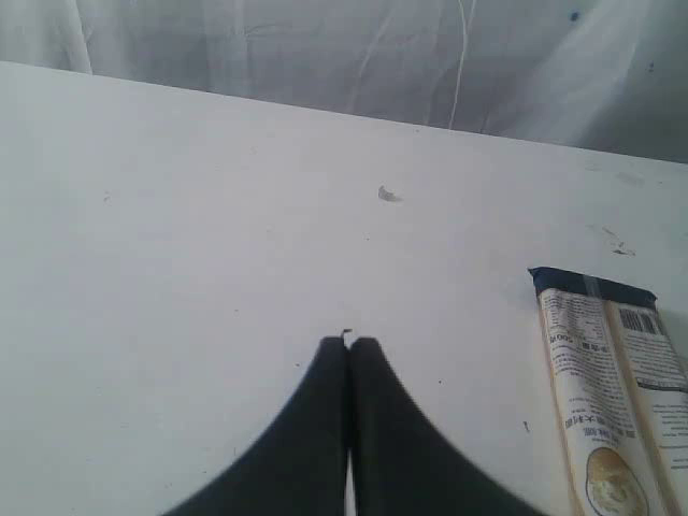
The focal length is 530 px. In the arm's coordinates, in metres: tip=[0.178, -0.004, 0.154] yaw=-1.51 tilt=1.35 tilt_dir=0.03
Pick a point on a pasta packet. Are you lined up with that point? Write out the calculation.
Pasta packet: pixel (613, 399)
Spot straight below the gripper: below the image
Gap right in the image ≈ 0.183 m
Gap up in the image ≈ 0.130 m
Image right, in the arm's axes = (cos(yaw), sin(yaw)) = (cos(-1.51), sin(-1.51)) = (0.061, -0.998)
Image up, in the arm's axes = (-sin(yaw), cos(yaw)) = (0.998, 0.061)
Move = gap right * image right + gap up * image up = 0.183 * (0.061, -0.998) + 0.130 * (0.998, 0.061) = (0.141, -0.175) m
New position = tip + move = (0.178, -0.004) + (0.141, -0.175) = (0.319, -0.179) m
Length of the move = sqrt(0.141^2 + (-0.175)^2) = 0.225 m
Lined up (within 0.02 m)? 0.225 >= 0.02, so no
